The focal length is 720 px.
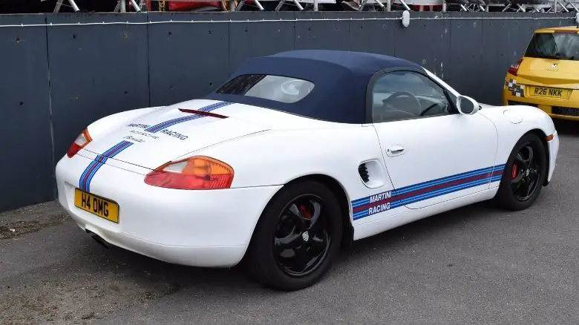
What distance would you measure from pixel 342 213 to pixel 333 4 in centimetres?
685

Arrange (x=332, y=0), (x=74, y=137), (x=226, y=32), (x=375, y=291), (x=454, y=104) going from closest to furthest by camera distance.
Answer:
1. (x=375, y=291)
2. (x=454, y=104)
3. (x=74, y=137)
4. (x=226, y=32)
5. (x=332, y=0)

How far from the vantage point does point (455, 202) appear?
5438mm

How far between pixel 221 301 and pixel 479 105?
2.86 meters

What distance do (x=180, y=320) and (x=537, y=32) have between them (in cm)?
878

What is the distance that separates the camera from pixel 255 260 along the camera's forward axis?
13.6 feet

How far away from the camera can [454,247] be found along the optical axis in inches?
208

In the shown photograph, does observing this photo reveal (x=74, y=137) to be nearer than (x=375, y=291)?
No

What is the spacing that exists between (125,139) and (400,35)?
6.73 meters

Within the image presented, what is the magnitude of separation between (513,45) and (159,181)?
400 inches

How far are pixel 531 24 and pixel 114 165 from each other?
10783 millimetres

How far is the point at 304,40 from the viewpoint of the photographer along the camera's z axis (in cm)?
890

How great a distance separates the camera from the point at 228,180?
3975 mm

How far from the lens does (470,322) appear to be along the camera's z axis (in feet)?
13.1

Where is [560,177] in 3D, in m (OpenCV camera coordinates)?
(2.85, 0.16, 7.57)

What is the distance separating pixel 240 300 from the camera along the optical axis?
13.9 ft

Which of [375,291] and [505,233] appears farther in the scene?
[505,233]

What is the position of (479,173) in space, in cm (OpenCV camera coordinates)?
(148, 8, 561)

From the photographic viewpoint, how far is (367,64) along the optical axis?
506cm

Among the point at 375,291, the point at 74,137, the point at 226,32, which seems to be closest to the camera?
the point at 375,291

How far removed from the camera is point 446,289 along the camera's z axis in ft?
14.6

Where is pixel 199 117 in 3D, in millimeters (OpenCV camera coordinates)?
(-593, -295, 4723)

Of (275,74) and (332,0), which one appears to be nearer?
(275,74)
